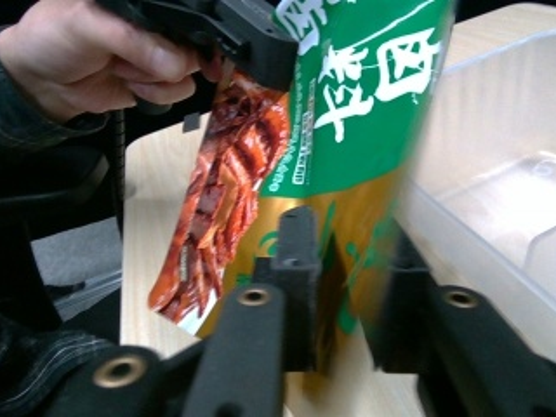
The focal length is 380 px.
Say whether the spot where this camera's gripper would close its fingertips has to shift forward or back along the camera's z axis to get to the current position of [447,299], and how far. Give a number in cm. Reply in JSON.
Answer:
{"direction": "back", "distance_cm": 4.2}

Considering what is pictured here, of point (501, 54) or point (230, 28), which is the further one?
point (501, 54)

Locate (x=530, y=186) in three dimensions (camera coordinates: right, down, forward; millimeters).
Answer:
(176, -15, 253)

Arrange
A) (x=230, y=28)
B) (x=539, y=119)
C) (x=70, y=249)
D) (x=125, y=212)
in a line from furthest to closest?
(x=70, y=249), (x=125, y=212), (x=539, y=119), (x=230, y=28)

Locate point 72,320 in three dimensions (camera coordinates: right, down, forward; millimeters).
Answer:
(-192, 105, 360)

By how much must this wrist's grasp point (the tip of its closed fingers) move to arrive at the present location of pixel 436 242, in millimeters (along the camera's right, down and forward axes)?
(83, 12, 114)

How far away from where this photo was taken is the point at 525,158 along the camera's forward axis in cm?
27.5

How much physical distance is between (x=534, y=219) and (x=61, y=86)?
0.31 metres

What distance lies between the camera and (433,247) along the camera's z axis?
23.5cm

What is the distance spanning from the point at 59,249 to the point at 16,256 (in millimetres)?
1229

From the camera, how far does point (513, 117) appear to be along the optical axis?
26.0 centimetres

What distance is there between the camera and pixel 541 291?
0.14 m

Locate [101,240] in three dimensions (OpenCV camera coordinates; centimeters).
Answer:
(-67.8, 12.4, 148.2)

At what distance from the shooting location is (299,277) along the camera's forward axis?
0.241 ft

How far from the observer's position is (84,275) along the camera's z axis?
1.36 m

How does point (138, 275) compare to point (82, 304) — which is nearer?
point (138, 275)

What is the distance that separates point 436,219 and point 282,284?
15.5 cm

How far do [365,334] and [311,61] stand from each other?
10.1cm

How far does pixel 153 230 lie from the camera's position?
1.093 ft

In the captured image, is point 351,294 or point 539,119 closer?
point 351,294

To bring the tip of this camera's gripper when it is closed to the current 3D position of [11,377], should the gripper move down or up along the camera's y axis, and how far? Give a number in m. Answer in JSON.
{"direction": "down", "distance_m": 0.123}

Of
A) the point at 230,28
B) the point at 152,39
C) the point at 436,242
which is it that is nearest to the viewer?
the point at 230,28

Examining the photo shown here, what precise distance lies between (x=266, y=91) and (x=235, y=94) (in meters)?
0.02

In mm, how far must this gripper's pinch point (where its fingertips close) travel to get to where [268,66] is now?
78

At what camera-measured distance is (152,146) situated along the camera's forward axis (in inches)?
18.10

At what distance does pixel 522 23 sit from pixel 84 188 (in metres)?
0.55

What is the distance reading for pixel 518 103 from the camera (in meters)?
0.26
